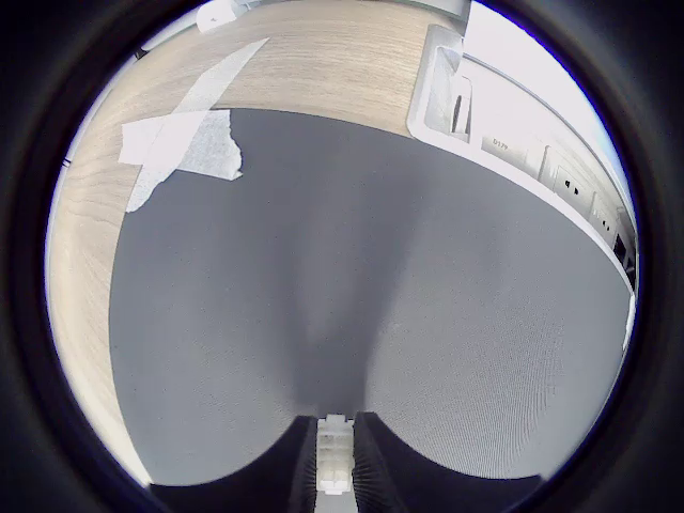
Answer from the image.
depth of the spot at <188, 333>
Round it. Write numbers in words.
Nine centimetres.

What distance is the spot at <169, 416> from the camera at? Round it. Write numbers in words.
Nine centimetres.

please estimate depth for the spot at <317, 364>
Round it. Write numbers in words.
Nine centimetres.

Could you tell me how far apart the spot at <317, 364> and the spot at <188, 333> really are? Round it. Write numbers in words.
Five centimetres.

